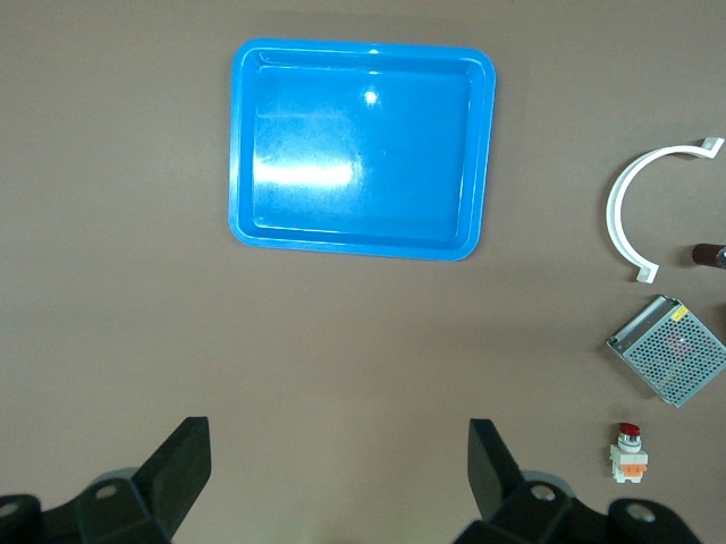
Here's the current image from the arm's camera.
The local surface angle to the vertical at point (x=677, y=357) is 88°.
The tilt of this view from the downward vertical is 9°.
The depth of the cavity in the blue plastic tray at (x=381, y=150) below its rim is 30 mm.
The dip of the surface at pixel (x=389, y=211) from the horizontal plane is 0°.
